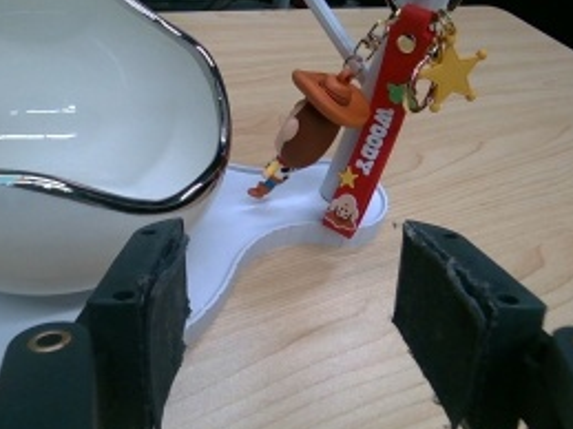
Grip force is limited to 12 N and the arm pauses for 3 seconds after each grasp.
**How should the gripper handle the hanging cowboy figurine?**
Grip it gently by its body and avoid tugging on the chain it hangs from.

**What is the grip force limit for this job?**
12 N

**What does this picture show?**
A robot gripper is open over a wooden table, facing a white stand that has a cowboy figurine keychain with a red strap hanging from it, next to a white bowl with a shiny dark rim.

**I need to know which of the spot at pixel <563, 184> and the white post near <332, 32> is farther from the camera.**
The spot at pixel <563, 184>

